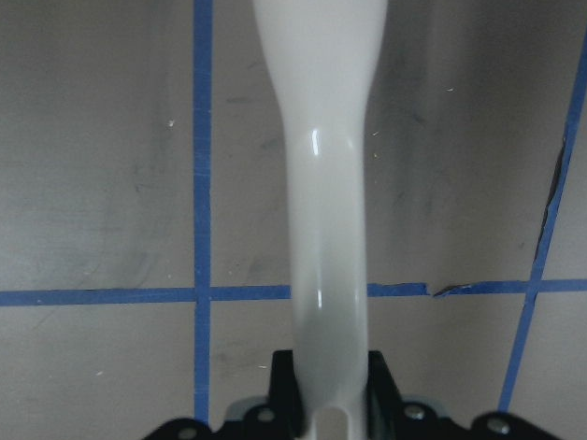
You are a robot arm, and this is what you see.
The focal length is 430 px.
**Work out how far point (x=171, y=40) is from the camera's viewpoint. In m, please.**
Maybe 0.228 m.

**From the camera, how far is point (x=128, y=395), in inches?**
About 11.3 in from the camera.

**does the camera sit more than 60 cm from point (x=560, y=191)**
No

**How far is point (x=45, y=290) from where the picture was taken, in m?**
Somewhere near 0.256 m.

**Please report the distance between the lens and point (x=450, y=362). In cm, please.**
Close to 32.5 cm.

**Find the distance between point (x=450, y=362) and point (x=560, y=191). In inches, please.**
Best guess: 5.7 in.

